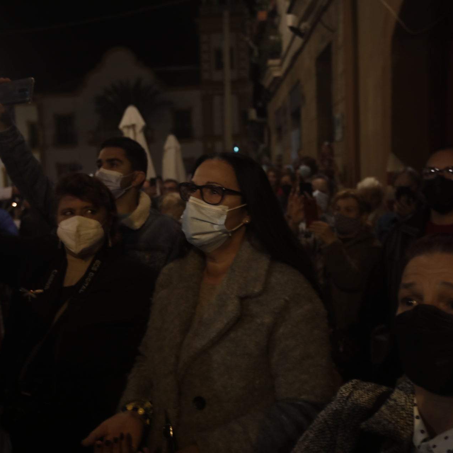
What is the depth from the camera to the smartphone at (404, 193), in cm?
444.9
